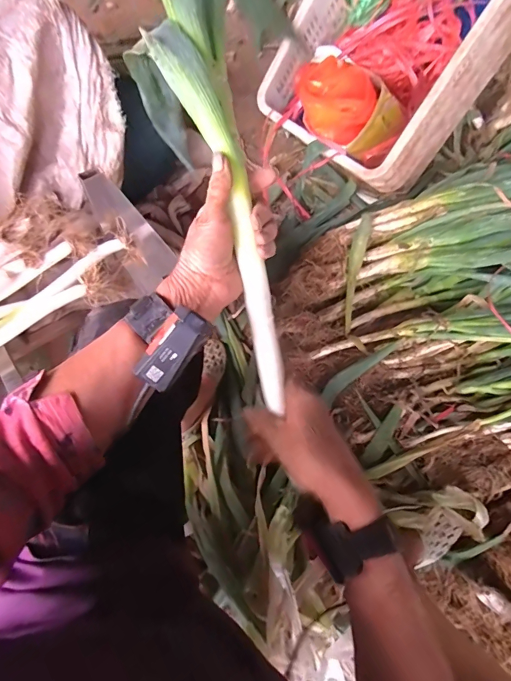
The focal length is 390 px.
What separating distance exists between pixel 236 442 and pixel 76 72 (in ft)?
2.606

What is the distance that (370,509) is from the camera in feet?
0.966

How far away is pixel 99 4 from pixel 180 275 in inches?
63.63

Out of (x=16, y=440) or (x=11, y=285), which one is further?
(x=11, y=285)

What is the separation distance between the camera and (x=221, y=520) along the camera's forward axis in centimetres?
68.8

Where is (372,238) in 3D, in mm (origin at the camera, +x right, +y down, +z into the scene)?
(271, -237, 897)

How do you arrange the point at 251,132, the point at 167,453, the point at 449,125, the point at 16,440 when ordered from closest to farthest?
the point at 16,440 < the point at 167,453 < the point at 449,125 < the point at 251,132

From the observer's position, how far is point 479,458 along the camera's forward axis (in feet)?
2.469

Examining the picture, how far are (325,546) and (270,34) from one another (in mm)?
1515

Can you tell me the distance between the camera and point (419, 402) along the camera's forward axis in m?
0.806

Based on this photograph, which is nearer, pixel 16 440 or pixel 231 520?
pixel 16 440

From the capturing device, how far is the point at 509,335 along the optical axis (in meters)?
0.779

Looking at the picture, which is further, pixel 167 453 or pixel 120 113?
pixel 120 113

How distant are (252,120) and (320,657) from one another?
4.283 feet

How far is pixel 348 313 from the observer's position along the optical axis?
34.33 inches

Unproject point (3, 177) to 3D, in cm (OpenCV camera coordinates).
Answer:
(-49.1, -31.7, 75.4)

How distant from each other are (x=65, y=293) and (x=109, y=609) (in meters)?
0.510

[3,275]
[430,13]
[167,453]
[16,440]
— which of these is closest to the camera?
[16,440]

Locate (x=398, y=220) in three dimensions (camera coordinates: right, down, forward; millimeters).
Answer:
(331, -277, 895)

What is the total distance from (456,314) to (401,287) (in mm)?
134

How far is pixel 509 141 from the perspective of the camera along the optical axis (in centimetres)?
98.3

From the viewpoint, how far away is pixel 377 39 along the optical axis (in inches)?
32.55

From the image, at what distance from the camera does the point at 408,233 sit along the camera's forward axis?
882 mm
